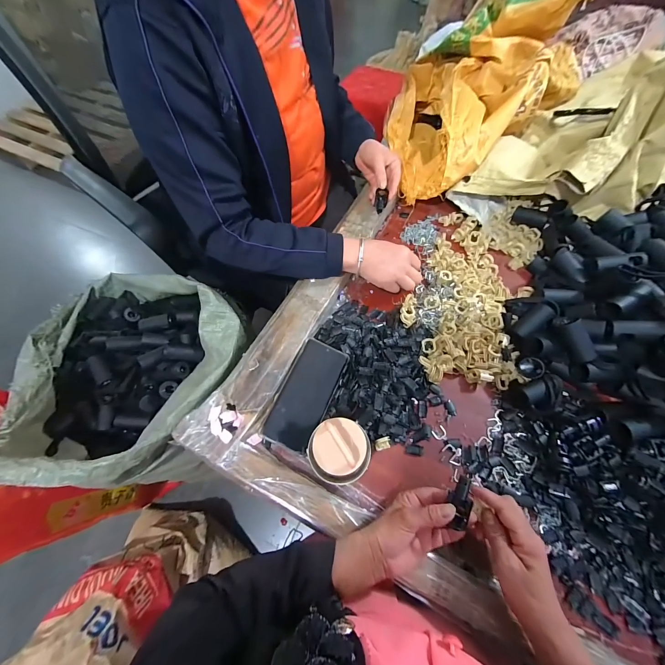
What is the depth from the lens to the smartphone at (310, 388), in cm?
43.9
